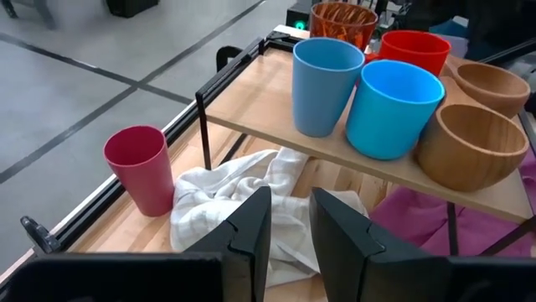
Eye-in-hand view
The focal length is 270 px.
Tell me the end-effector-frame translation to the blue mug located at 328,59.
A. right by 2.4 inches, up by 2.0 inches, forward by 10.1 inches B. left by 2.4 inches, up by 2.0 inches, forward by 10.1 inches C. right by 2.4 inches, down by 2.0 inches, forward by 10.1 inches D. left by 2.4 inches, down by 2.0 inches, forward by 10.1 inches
A.
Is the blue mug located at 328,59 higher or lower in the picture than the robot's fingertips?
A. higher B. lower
A.
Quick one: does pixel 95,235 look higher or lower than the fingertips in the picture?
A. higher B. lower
B.
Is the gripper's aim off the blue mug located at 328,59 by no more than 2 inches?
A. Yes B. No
B.
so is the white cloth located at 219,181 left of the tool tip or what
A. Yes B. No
A.
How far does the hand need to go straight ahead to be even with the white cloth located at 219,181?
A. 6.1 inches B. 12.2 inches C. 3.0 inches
B.
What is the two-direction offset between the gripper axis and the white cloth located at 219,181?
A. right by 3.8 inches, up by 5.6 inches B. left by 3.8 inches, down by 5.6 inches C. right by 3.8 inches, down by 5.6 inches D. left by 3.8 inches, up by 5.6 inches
B.
